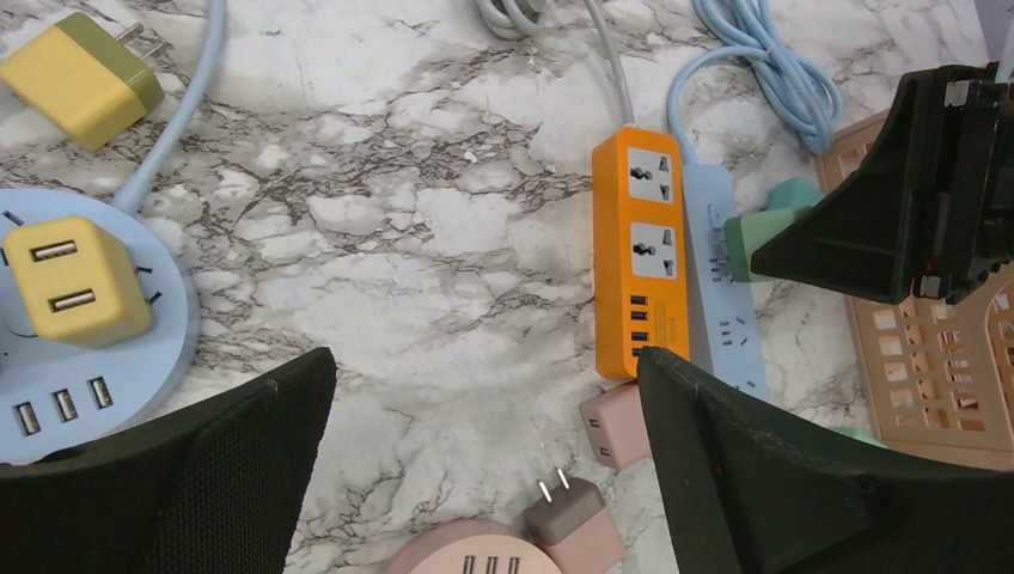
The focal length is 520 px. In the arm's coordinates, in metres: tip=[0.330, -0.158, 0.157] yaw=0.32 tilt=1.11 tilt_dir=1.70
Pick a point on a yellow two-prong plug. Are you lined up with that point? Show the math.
Yellow two-prong plug: at (68, 257)
Where the gripper would land if lowered straight down: (395, 377)
Offset right in the image ≈ -0.125 m
Offset up in the image ≈ 0.035 m
Image right, in the arm's axes = (cos(yaw), sin(yaw)) = (cos(0.32), sin(0.32)) = (0.949, 0.315)
Image up, in the arm's axes = (-sin(yaw), cos(yaw)) = (-0.315, 0.949)
Move = offset right × image right + offset up × image up = -0.125 × (0.949, 0.315) + 0.035 × (-0.315, 0.949) = (-0.130, -0.006) m
Goal = tip + move = (0.330, -0.158) + (-0.130, -0.006) = (0.200, -0.164) m
Distance to move = √((-0.130)² + (-0.006)²) = 0.130 m
Lined up (within 0.02 m)? 0.130 ≥ 0.02, so no
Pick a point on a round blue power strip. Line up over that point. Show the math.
Round blue power strip: at (117, 379)
Where the gripper would land if lowered straight down: (395, 377)
Offset right in the image ≈ -0.118 m
Offset up in the image ≈ -0.004 m
Image right, in the arm's axes = (cos(yaw), sin(yaw)) = (cos(0.32), sin(0.32)) = (0.949, 0.315)
Image up, in the arm's axes = (-sin(yaw), cos(yaw)) = (-0.315, 0.949)
Move = offset right × image right + offset up × image up = -0.118 × (0.949, 0.315) + (-0.004) × (-0.315, 0.949) = (-0.111, -0.041) m
Goal = tip + move = (0.330, -0.158) + (-0.111, -0.041) = (0.219, -0.199) m
Distance to move = √((-0.111)² + (-0.041)²) = 0.118 m
Lined up before the move (within 0.02 m)? 0.118 ≥ 0.02, so no
